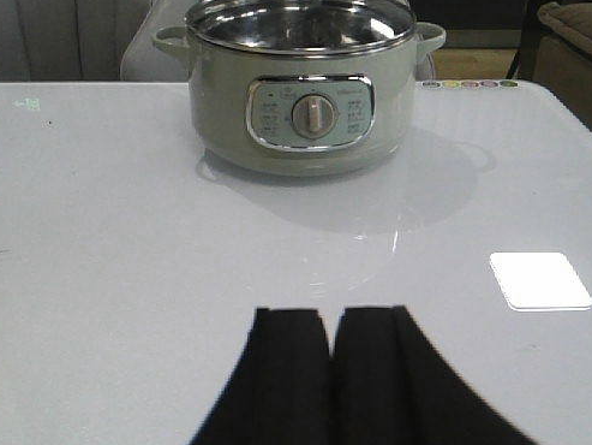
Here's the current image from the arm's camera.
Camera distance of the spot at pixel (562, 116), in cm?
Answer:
Somewhere near 74.7 centimeters.
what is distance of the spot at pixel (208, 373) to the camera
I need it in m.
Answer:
Approximately 0.402 meters.
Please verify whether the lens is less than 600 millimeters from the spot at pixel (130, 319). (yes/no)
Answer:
yes
